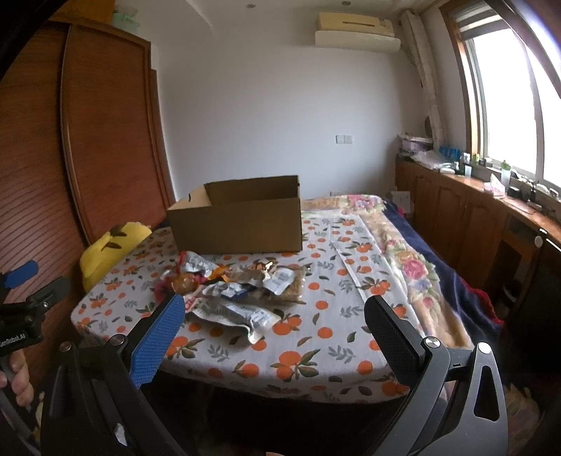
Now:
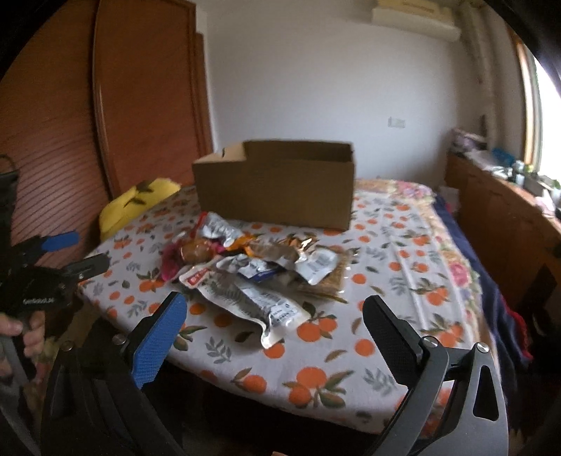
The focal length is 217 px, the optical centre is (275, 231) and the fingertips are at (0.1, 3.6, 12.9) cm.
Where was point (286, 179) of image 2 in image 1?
[247, 217]
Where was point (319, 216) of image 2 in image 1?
[276, 243]
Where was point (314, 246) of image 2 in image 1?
[275, 267]
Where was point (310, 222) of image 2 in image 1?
[270, 249]
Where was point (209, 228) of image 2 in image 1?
[190, 264]
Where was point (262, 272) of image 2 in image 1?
[239, 291]
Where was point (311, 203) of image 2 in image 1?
[269, 233]
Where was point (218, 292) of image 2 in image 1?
[209, 311]
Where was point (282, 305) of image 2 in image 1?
[259, 313]
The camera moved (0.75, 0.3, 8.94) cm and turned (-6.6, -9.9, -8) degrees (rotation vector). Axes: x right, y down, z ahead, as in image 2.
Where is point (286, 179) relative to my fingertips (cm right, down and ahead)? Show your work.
Same point in image 1: (247, 217)
Lens distortion: small
Corrected for the turn = (247, 217) rotated by (6.6, 9.9, 8) degrees = (288, 191)
Disparity in y = 191 - 179 = 12 px
Pixels from centre = 191 - 231 = -40 px
Depth = (focal length * move down - pixels from centre * move ahead) / disparity = (217 * 0.3 - (-40) * 8.94) / 12 = (65.1 - (-357.6)) / 12 = 422.7 / 12 = 35.2 cm
Right of the camera ~ 2.0 cm
Down from the camera ~ -8.6 cm
From the fingertips = (right, down, depth) - fingertips = (2.0, -8.6, 35.2) - (0.1, 3.6, 12.9) = (1.9, -12.2, 22.3) cm
Between the fingers? no
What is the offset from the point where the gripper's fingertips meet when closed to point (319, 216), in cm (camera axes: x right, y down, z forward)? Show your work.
Same point in image 1: (276, 243)
Lens distortion: small
Corrected for the turn = (276, 243) rotated by (6.6, 9.9, 8) degrees = (314, 221)
Disparity in x = 314 - 319 = -5 px, too small to triangulate
Estimated depth ~ 37.1 cm
Right of the camera ~ 7.7 cm
Down from the camera ~ -2.6 cm
From the fingertips = (right, down, depth) - fingertips = (7.7, -2.6, 37.1) - (0.1, 3.6, 12.9) = (7.6, -6.2, 24.2) cm
Between the fingers? no
